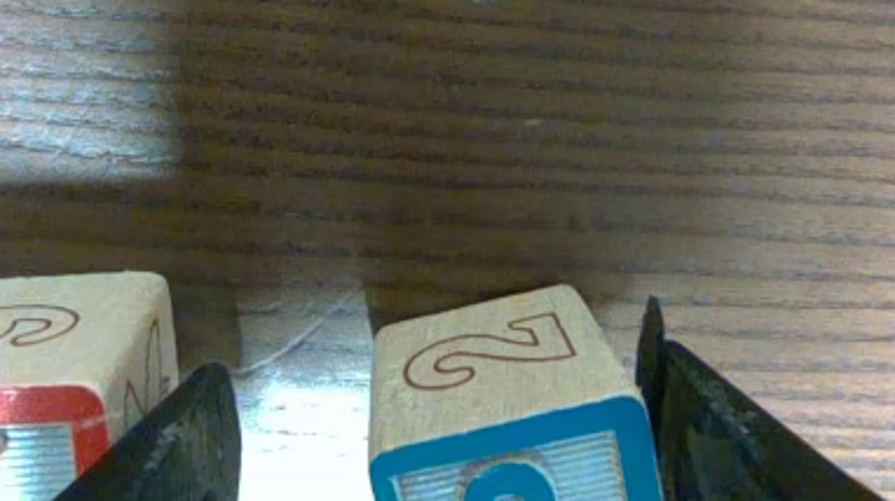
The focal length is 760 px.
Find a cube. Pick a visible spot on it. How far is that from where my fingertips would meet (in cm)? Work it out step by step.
Where the fingertips would meet: at (422, 425), depth ≈ 9.5 cm
Cube: at (511, 445), depth ≈ 7.7 cm
Forward = object depth − fingertip depth = 7.7 − 9.5 = -1.8 cm
Right of the fingertips ≈ 0.9 cm
Down from the fingertips ≈ -0.5 cm
Distance = √(forward² + right² + down²) = √((-1.8)² + 0.9² + (-0.5)²) = 2.1 cm
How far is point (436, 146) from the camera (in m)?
0.10
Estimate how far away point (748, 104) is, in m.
0.11
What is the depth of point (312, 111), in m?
0.10
